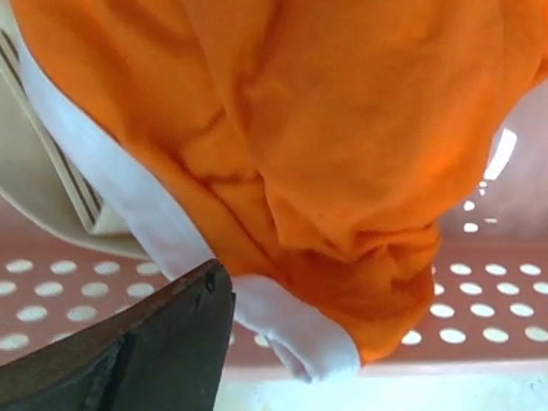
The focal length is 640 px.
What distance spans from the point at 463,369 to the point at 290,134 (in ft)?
0.29

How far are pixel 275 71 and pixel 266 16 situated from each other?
0.049 ft

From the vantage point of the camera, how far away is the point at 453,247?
26.1cm

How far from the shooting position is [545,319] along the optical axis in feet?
0.69

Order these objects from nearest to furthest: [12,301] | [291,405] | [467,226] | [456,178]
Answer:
[456,178]
[12,301]
[467,226]
[291,405]

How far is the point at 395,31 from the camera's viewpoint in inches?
7.08

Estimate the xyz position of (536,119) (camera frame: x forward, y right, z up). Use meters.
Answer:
(0.247, 0.108, 0.036)

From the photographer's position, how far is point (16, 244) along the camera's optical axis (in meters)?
0.27

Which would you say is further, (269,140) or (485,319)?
(485,319)

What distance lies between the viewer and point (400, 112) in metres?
0.18

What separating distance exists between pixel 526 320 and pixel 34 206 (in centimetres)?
17.2

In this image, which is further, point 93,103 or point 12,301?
point 12,301

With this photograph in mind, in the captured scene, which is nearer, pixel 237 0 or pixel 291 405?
pixel 237 0

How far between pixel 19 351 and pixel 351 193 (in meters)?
0.11

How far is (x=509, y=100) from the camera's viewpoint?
8.13 inches

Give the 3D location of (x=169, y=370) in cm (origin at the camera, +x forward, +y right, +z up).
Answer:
(11.4, -1.7, -2.8)

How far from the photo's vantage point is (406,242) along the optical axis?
0.21m

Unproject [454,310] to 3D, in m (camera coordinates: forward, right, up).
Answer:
(0.215, 0.063, -0.037)

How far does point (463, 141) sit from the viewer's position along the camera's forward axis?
7.71 inches

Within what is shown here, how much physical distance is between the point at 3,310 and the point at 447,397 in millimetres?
190

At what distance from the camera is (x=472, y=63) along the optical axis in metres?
0.19

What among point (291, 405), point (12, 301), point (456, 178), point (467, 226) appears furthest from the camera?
point (291, 405)

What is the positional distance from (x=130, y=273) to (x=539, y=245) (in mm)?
168
